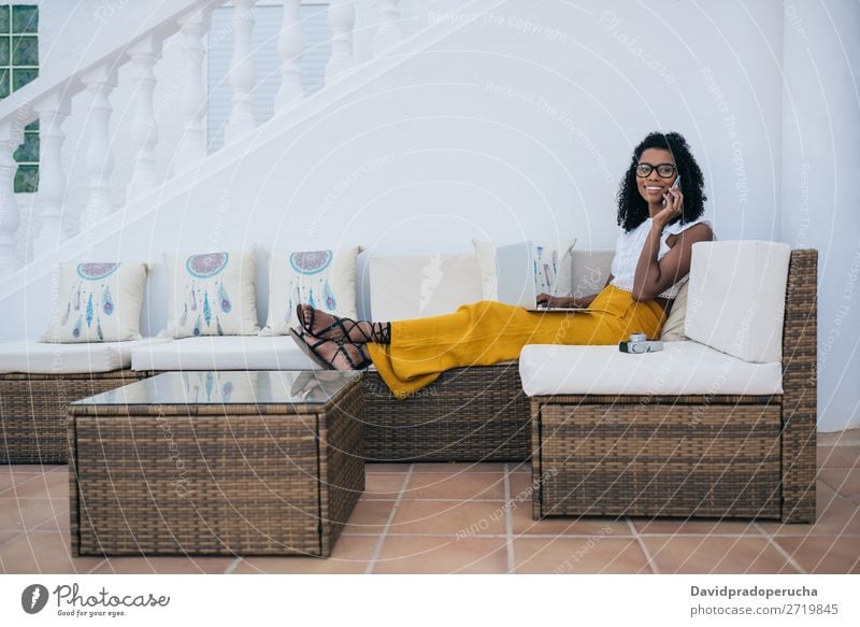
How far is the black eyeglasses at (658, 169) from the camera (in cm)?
283.7
